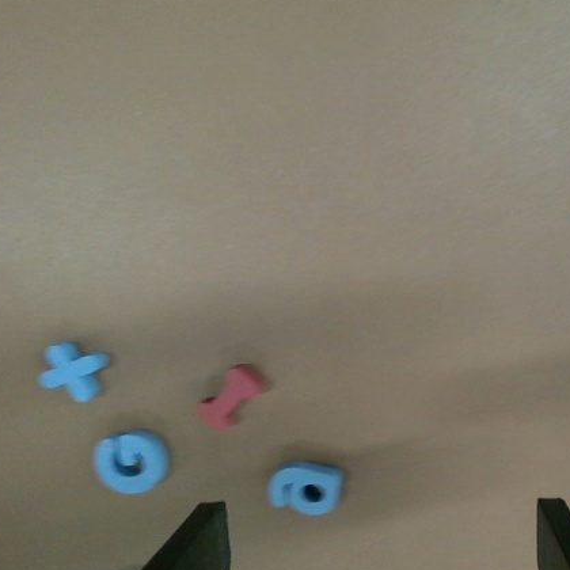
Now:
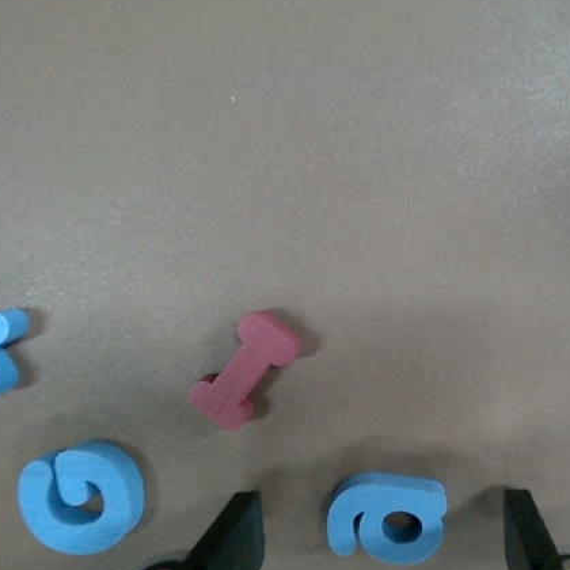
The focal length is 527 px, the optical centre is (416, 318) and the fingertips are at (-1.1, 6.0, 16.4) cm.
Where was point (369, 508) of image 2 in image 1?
[294, 481]
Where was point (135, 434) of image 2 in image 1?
[165, 427]
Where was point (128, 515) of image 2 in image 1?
[158, 473]
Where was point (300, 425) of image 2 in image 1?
[261, 429]
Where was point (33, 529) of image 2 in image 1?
[100, 476]
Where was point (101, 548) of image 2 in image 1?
[140, 491]
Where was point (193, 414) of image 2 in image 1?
[198, 420]
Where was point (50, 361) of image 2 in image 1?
[118, 382]
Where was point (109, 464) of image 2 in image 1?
[148, 444]
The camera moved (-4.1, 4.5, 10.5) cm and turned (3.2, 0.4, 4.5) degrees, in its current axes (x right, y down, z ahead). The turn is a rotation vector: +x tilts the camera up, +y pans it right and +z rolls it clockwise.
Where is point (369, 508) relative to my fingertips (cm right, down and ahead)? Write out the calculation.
In image 1: (294, 481)
Lens distortion: small
With the camera's turn undone = (294, 481) rotated by (-3.2, -0.4, -4.5) degrees = (302, 524)
Parallax in x = 302 − 369 = -67 px
Pixels from centre = 302 − 416 = -114 px
Depth = (focal length × move right − pixels from centre × move ahead) / parallax = (527 × (-4.1) − (-114) × 10.5) / (-67) = (-2160.7 − (-1197)) / (-67) = -963.7 / (-67) = 14.4 cm
Right of the camera = (x − centre x) × depth / focal length = (369 − 416) × 14.4 / 527 = -1.3 cm
Down from the camera = (y − centre y) × depth / focal length = (508 − 318) × 14.4 / 527 = 5.2 cm
Offset = (right, down, depth) − fingertips = (-1.3, 5.2, 14.4) − (-1.1, 6.0, 16.4) = (-0.2, -0.8, -2.0) cm
Would the fingertips close on that exact spot? maybe
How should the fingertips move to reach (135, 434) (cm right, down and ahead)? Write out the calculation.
In image 1: (165, 427)
Lens distortion: small
With the camera's turn undone = (165, 427) rotated by (-3.2, -0.4, -4.5) degrees = (168, 478)
Parallax in y = 478 − 434 = 44 px
Pixels from centre = 478 − 318 = 160 px
Depth = (focal length × move down − pixels from centre × move ahead) / parallax = (527 × 4.5 − 160 × 10.5) / 44 = (2371.5 − 1680) / 44 = 691.5 / 44 = 15.7 cm
Right of the camera = (x − centre x) × depth / focal length = (135 − 416) × 15.7 / 527 = -8.4 cm
Down from the camera = (y − centre y) × depth / focal length = (434 − 318) × 15.7 / 527 = 3.5 cm
Offset = (right, down, depth) − fingertips = (-8.4, 3.5, 15.7) − (-1.1, 6.0, 16.4) = (-7.3, -2.5, -0.7) cm
Would the fingertips close on that exact spot? no
